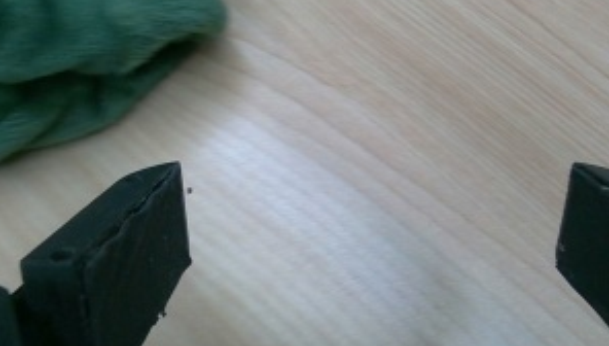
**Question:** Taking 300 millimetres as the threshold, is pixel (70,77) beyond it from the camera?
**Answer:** no

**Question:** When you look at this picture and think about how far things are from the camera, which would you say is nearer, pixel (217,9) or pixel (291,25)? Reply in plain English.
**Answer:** Pixel (217,9), it seems.

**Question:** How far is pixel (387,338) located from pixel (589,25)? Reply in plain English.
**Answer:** That's roughly 160 millimetres.

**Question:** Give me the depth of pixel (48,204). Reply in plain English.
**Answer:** Depth: 163 millimetres.

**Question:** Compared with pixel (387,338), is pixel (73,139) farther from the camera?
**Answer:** yes

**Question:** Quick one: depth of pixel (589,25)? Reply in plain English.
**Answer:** I'd say 187 millimetres.

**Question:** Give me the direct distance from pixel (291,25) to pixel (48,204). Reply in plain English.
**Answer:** approx 115 millimetres

